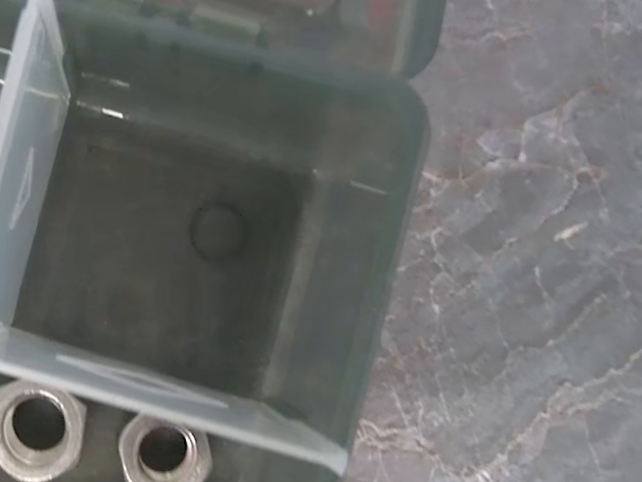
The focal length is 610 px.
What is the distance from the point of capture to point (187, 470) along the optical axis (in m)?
0.14

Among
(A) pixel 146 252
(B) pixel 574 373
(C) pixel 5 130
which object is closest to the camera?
(C) pixel 5 130

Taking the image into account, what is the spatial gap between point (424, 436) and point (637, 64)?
0.11 m

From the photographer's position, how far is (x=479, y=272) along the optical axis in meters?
0.18

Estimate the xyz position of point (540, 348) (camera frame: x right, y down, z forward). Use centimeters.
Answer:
(5.2, 2.7, 18.7)

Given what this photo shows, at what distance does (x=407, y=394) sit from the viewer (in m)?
0.17

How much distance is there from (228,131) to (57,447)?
0.08 metres

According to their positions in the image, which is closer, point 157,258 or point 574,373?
point 157,258

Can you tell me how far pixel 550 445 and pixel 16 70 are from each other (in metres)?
0.16

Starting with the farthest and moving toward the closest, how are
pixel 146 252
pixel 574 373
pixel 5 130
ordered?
pixel 574 373
pixel 146 252
pixel 5 130

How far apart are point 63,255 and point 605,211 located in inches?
5.60

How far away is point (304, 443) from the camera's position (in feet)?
0.36

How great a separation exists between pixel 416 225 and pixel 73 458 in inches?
4.15

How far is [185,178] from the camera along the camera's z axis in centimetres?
15.9

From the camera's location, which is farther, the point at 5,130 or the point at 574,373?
the point at 574,373

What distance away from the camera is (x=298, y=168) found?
167mm

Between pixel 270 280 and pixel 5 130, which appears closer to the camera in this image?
pixel 5 130

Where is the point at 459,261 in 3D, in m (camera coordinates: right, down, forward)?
(0.033, 0.005, 0.183)

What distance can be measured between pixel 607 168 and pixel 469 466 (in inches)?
3.22

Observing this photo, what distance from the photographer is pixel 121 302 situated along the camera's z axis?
0.15 metres

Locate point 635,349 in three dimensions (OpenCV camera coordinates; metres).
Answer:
(0.075, 0.027, 0.194)

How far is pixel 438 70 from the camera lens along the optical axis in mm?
186

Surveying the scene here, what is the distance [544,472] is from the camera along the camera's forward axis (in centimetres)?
18.4
